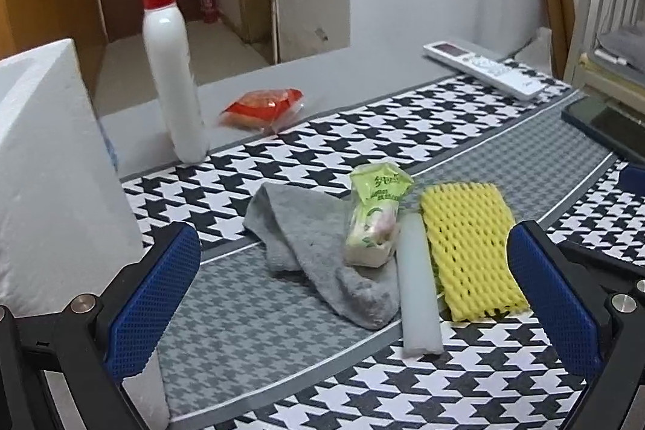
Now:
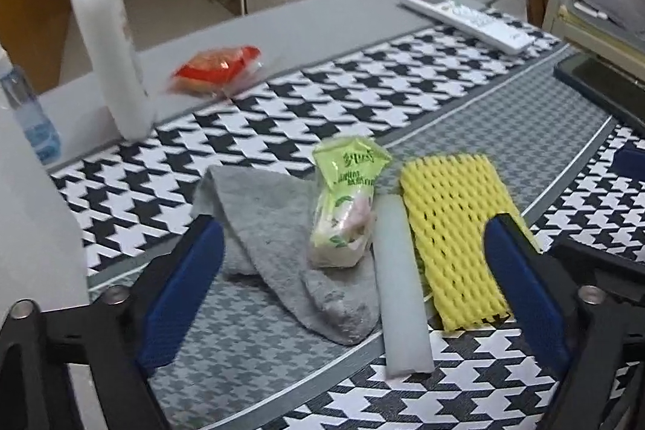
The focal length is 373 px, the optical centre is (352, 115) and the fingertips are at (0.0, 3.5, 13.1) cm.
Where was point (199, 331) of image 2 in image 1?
[247, 316]
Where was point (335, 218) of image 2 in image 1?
[367, 224]
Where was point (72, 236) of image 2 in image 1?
[135, 237]
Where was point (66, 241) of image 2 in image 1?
[132, 240]
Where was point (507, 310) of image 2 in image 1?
[509, 306]
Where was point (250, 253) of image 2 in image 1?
[296, 252]
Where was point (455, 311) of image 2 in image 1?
[462, 304]
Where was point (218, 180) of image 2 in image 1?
[271, 194]
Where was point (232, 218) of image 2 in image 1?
[282, 224]
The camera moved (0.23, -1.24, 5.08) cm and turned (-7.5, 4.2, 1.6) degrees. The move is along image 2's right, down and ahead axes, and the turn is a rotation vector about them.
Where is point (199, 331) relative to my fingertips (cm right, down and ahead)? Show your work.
Same point in image 1: (247, 316)
Lens distortion: too large to triangulate
Estimated depth ≈ 15.7 cm
Right of the camera ≈ -7.9 cm
Down from the camera ≈ 11.2 cm
Offset = (right, down, depth) - fingertips = (-7.9, 11.2, 15.7) - (0.0, 3.5, 13.1) = (-7.9, 7.7, 2.6) cm
If I closed now, would that point be between the fingertips? no
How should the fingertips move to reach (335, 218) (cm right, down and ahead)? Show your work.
Same point in image 1: (367, 224)
Lens distortion: small
With the camera's turn undone = (367, 224) rotated by (7.5, -4.2, -1.6) degrees = (342, 173)
Shift in y = 173 - 218 = -45 px
Pixels from centre = 173 - 115 = 58 px
Depth = (focal length * move down - pixels from centre * move ahead) / shift = (373 * (-1.24) - 58 * 5.08) / (-45) = (-462.52 - 294.64) / (-45) = -757.16 / (-45) = 16.8 cm
Right of the camera ≈ -0.8 cm
Down from the camera ≈ 4.8 cm
Offset = (right, down, depth) - fingertips = (-0.8, 4.8, 16.8) - (0.0, 3.5, 13.1) = (-0.8, 1.3, 3.7) cm
If I closed now, would that point be between the fingertips? no
